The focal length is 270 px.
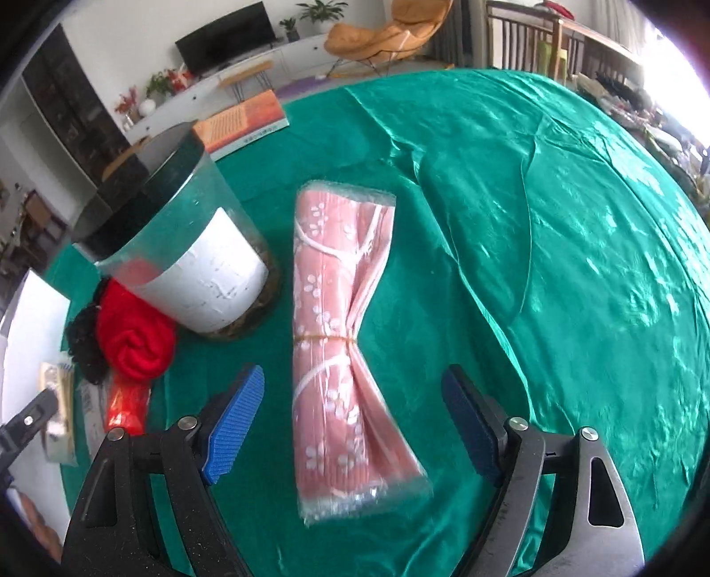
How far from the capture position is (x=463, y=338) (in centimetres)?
13.3

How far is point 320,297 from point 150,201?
88mm

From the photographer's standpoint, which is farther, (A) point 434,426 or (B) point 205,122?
(B) point 205,122

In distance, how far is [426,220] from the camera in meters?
0.176

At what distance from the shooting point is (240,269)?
0.135 metres

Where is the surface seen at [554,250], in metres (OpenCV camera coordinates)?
(0.137, -0.029, 0.147)

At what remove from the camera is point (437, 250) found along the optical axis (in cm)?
16.3

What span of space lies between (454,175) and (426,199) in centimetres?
4.0

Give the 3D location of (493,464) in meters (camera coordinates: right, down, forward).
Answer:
(0.040, 0.048, 0.059)

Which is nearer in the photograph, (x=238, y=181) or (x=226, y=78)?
(x=238, y=181)

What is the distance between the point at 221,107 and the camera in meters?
1.884

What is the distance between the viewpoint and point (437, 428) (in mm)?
117

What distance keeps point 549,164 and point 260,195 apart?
10.77 inches

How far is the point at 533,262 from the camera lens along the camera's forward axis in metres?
0.146

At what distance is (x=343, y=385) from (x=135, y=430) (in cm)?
16.3

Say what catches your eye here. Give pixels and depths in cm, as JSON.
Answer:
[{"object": "black lid", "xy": [143, 188], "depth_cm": 7.5}, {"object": "green tablecloth", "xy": [554, 244], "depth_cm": 14.9}]

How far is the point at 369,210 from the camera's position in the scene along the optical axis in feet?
0.507

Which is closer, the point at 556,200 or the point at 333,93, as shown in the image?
the point at 556,200
